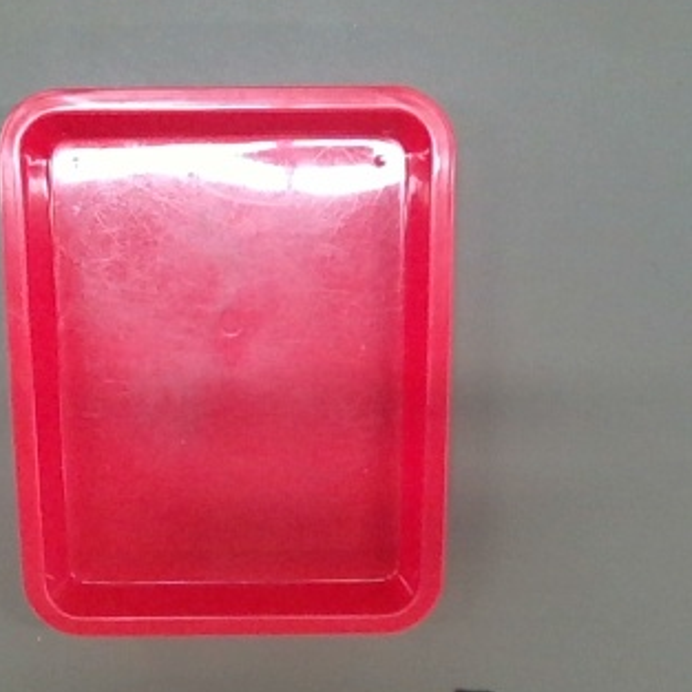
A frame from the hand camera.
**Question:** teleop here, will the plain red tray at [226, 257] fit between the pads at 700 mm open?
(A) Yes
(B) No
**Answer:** A

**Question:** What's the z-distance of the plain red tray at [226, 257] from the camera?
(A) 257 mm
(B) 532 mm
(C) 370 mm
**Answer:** B

